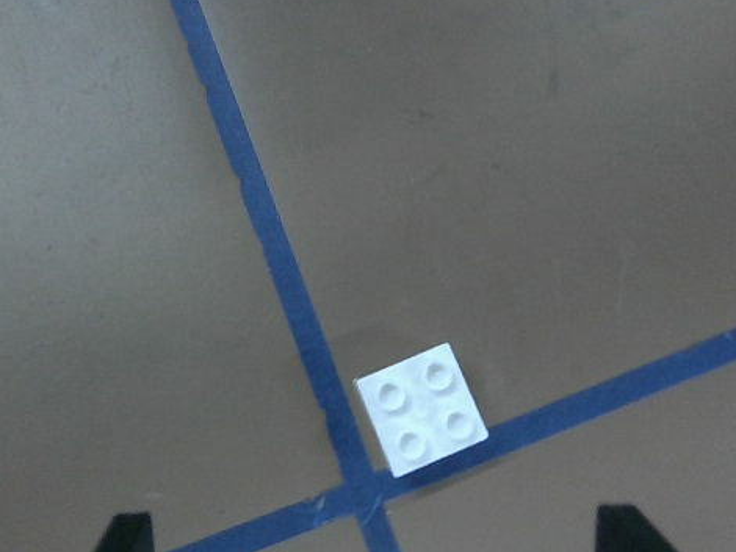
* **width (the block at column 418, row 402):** 3 cm
